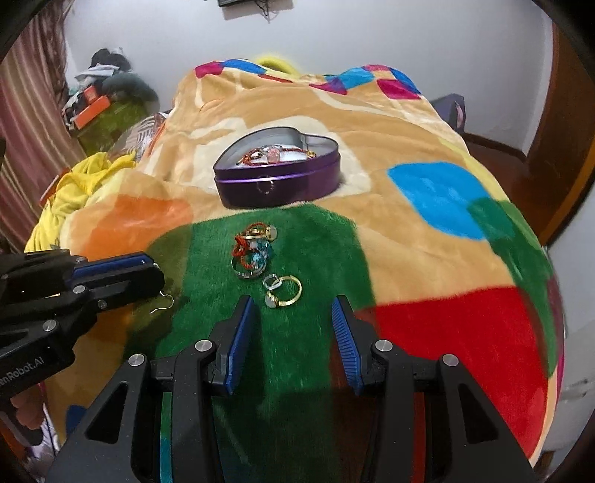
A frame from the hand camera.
Input: What's the camera's distance to point (157, 291)?
1: 110 mm
2: 72 mm
Output: 1
Input: What's the camera's distance to point (348, 168)?
1: 389 mm
2: 97 mm
3: 194 mm
4: 778 mm
Output: 3
Input: What's the camera's distance to point (139, 97)?
1: 1157 mm
2: 2283 mm
Output: 1
Input: What's the camera's distance to point (330, 261)?
1: 129 mm
2: 19 mm
3: 36 mm
4: 68 mm
Output: 1
Input: What's the camera's distance to point (451, 357)?
1: 42 mm
2: 62 mm
Output: 2
Input: What's the camera's distance to point (337, 172)?
1: 172 mm
2: 372 mm
3: 37 mm
4: 79 mm
Output: 1
Input: Point (225, 366): less than 30 mm from camera?
1: Yes
2: No
Output: 2
